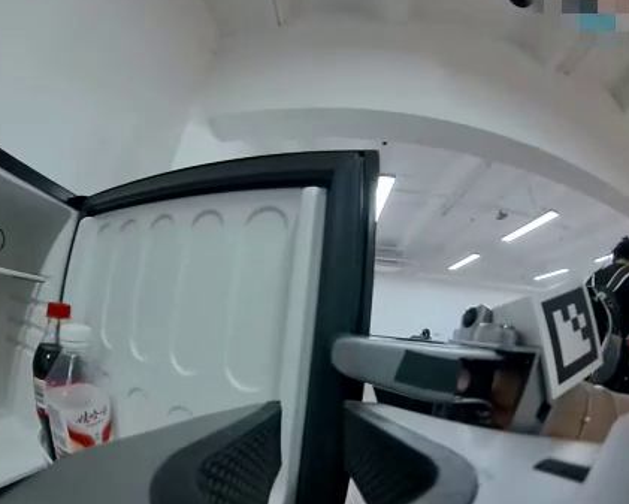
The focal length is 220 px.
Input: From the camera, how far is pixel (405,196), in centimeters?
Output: ~355.3 cm.
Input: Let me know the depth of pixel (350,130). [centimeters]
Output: ~125.7 cm.
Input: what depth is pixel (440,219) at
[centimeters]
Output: ~400.1 cm.
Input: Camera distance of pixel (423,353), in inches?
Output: ~4.3 in.
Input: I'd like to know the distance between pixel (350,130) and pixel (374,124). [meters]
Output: ~0.140 m.
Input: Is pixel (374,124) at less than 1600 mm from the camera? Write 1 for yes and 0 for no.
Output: 1
